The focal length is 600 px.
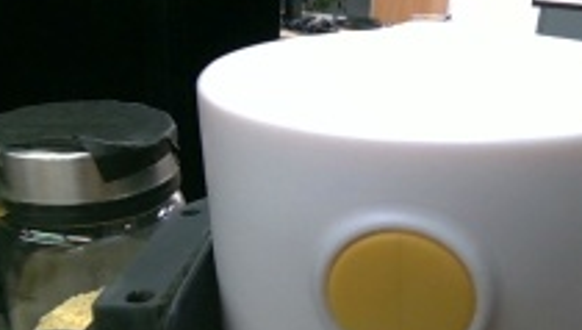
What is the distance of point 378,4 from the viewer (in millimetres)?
4536

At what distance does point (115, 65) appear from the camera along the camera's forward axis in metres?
1.557

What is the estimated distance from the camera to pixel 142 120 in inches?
7.63

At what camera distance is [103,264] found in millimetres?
176

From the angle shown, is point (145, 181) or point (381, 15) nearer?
point (145, 181)

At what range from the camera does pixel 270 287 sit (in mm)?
67

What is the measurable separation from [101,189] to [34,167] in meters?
0.017

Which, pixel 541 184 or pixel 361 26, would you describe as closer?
pixel 541 184

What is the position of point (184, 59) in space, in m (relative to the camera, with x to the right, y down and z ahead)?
(-0.247, -0.249, 1.494)

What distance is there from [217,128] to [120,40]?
5.155ft

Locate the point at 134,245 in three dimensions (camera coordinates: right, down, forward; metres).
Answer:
(-0.044, 0.023, 0.180)

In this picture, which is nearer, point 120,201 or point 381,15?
point 120,201

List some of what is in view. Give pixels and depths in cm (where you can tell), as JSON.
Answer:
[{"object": "glass jar", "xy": [65, 223]}, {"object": "white canister", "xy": [433, 270], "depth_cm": 5.7}]

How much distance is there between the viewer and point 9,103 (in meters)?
1.385

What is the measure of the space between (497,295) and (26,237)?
14.6 centimetres

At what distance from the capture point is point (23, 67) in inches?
54.54

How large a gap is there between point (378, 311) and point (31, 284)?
14.3cm

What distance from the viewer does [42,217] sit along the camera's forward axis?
169 millimetres
